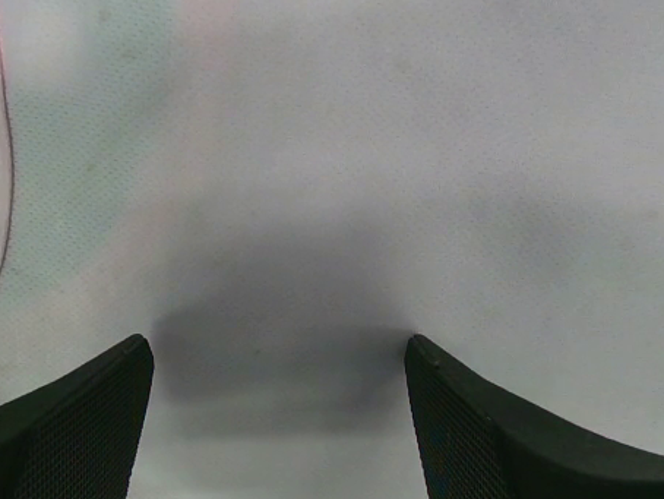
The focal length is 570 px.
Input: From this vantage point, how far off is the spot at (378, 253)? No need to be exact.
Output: 0.15 metres.
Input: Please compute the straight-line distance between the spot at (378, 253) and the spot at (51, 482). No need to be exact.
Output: 0.09 metres.
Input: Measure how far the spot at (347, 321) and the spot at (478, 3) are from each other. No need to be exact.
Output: 0.08 metres.
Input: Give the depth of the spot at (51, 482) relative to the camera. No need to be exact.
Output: 0.09 metres.
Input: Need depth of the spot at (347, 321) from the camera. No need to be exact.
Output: 0.15 metres.
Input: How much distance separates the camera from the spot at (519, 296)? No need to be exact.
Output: 0.15 metres.
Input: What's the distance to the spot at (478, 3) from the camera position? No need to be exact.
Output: 0.13 metres.
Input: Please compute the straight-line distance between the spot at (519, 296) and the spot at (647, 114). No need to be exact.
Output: 0.05 metres.
